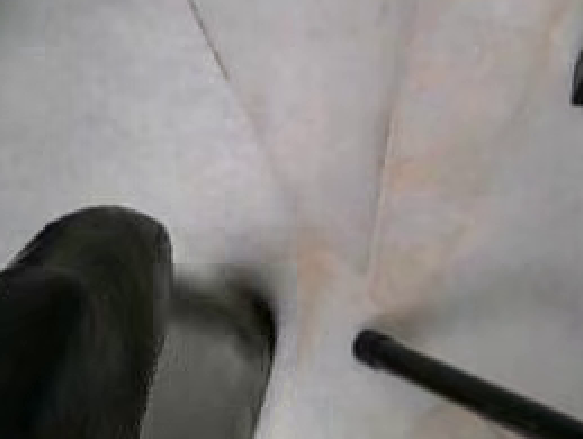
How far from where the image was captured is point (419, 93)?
639 millimetres

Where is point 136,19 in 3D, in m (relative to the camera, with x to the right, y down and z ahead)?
(-0.109, -0.142, 0.639)

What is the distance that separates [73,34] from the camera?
2.101 feet

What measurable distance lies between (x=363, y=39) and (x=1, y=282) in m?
0.58

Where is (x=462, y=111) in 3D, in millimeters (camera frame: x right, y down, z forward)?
(122, -77, 639)

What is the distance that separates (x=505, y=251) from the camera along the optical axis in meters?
0.64

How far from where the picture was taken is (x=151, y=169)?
2.119 ft

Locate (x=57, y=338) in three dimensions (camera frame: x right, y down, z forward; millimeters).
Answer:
(-18, 9, 73)

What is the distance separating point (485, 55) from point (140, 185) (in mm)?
261

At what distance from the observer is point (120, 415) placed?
82 mm

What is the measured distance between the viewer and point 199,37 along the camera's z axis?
0.64 m

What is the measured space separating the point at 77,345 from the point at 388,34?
586mm

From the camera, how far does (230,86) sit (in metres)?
0.64

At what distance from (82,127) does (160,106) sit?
0.06m

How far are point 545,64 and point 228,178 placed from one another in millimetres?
240

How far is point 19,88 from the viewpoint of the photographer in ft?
2.11

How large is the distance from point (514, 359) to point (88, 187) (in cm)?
32.6

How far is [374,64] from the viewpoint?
63.8 centimetres
